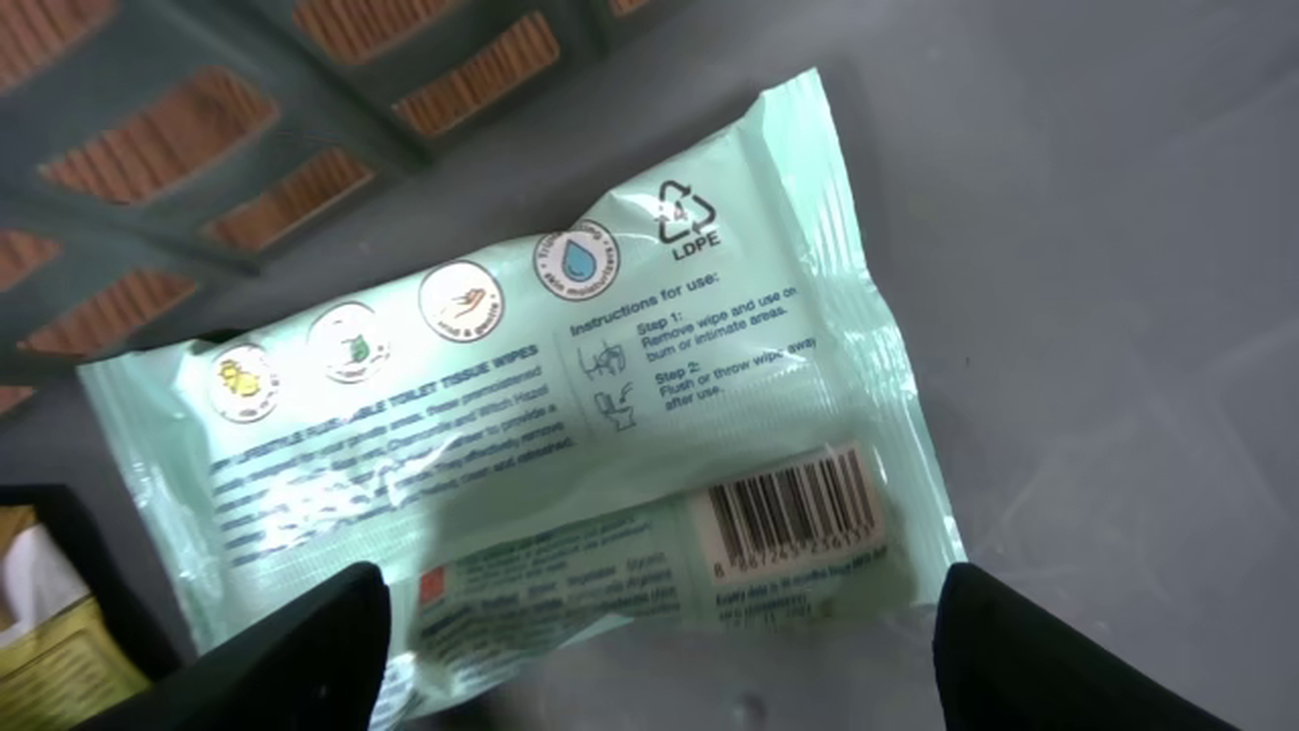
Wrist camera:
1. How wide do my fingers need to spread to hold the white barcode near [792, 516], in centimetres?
Around 1.6cm.
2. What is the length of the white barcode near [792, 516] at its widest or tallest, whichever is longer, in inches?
Around 1.1in.
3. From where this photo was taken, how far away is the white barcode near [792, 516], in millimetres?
Around 103mm.
